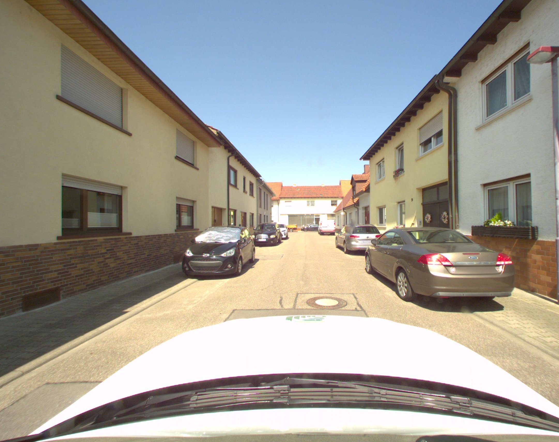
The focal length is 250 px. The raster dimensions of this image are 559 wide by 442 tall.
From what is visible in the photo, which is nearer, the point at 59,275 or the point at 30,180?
the point at 30,180

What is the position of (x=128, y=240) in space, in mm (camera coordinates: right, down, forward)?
(-4170, 532, 7441)

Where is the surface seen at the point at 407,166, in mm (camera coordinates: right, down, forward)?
(5985, -2495, 11138)

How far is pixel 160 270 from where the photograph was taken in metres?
8.80

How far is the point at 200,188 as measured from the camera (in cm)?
1246

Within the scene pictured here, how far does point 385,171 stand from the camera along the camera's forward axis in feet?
46.5

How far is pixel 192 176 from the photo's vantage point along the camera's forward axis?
11.5 meters

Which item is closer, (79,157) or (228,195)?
(79,157)

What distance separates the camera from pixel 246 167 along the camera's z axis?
21.1 metres

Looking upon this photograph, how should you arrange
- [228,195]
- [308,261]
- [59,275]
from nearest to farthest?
1. [59,275]
2. [308,261]
3. [228,195]

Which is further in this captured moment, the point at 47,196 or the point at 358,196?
the point at 358,196

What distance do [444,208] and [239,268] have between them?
7.51 meters

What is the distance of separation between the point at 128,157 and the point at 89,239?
2.56 meters

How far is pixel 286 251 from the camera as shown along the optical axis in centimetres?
1358

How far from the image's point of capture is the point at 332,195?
48.6 meters

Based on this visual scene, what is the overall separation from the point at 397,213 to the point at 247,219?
1267cm

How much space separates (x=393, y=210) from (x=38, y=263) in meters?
13.4

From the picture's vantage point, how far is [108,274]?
6.70m

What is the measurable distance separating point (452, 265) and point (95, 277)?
7.58 metres

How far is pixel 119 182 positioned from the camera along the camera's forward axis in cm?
715

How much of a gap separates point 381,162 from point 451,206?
332 inches

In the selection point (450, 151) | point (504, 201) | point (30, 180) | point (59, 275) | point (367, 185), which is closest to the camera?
point (30, 180)

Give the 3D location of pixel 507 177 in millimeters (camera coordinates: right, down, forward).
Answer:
(5403, -1011, 5426)
